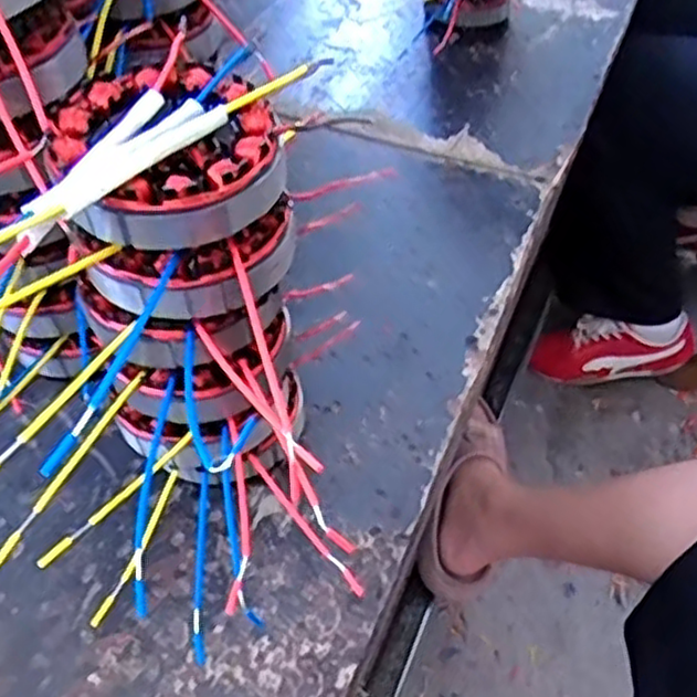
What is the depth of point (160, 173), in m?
0.289
